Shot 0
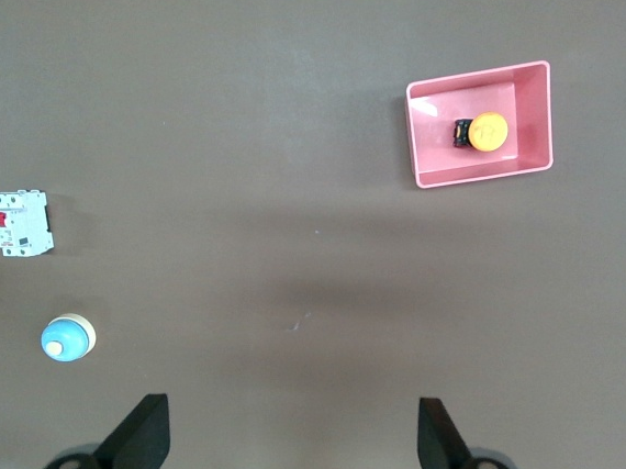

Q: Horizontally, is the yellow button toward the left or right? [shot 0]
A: Right.
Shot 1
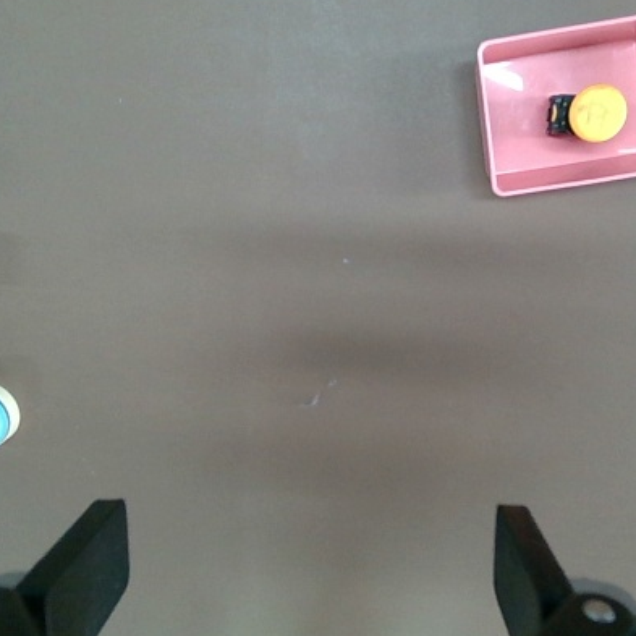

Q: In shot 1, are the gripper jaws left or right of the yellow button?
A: Left.
